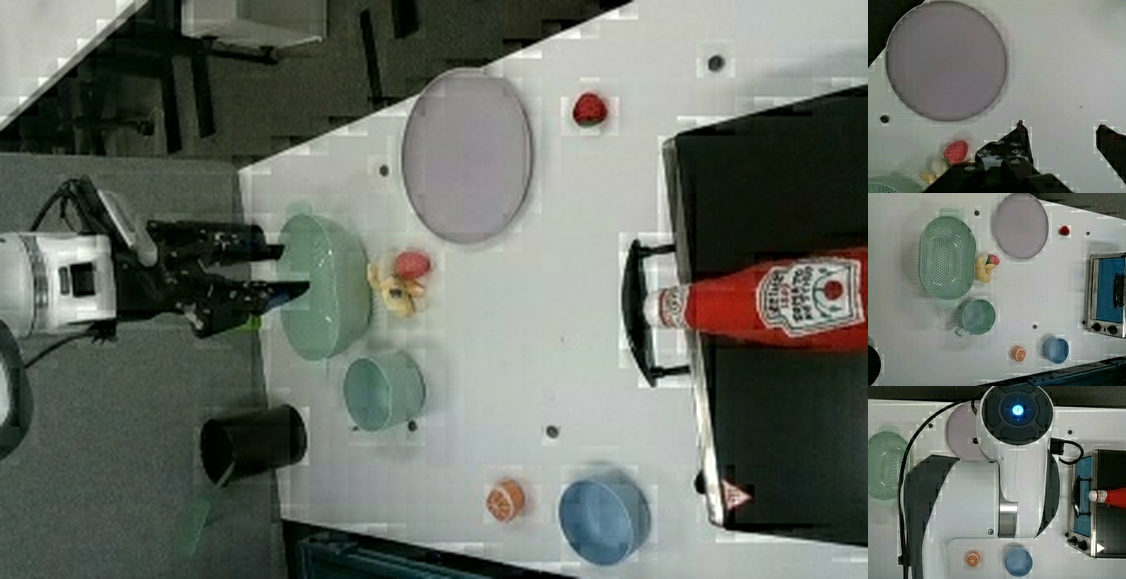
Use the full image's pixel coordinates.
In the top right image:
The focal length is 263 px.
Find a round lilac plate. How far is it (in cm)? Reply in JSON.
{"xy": [946, 61], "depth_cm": 48.5}
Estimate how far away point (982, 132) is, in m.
0.492
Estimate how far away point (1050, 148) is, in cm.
48.8
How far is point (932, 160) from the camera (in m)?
0.498
